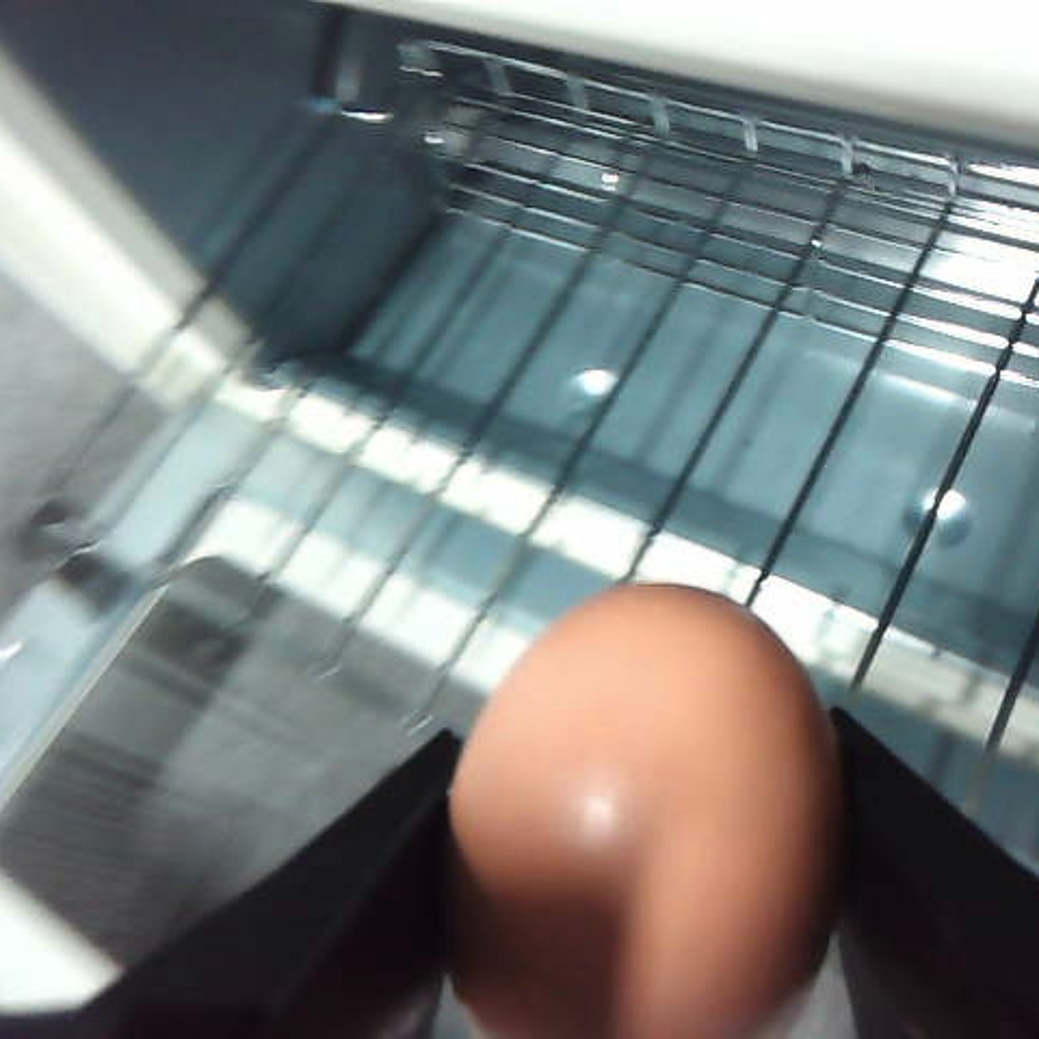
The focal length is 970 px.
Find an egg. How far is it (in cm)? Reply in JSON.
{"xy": [646, 791], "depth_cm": 9.1}
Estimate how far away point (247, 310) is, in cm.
26.4
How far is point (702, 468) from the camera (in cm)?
25.4
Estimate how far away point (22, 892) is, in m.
0.264
